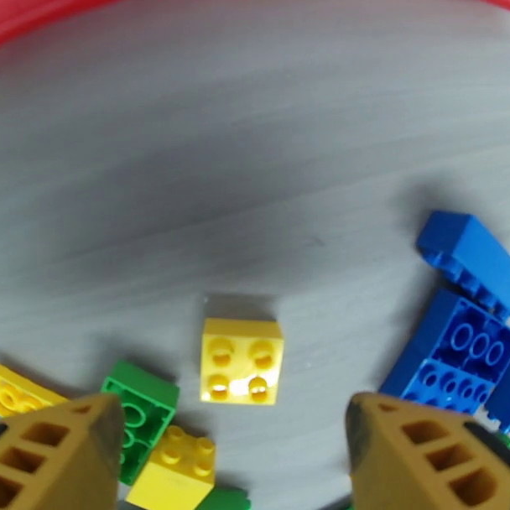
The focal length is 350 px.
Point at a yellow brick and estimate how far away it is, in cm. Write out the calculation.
Pixel: (242, 351)
Endpoints: (201, 360), (281, 364)
Apparent span = sqrt((281 - 201)^2 + (364 - 360)^2) = 80 px
Real span ≈ 3.2 cm
Depth = focal length * real span / apparent span = 350 * 3.2 / 80 = 14.0 cm
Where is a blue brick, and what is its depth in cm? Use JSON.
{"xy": [455, 243], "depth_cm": 11.6}
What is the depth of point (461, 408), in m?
0.14
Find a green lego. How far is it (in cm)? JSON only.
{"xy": [149, 399], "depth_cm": 13.3}
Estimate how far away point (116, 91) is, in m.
0.14
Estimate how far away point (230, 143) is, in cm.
13.9
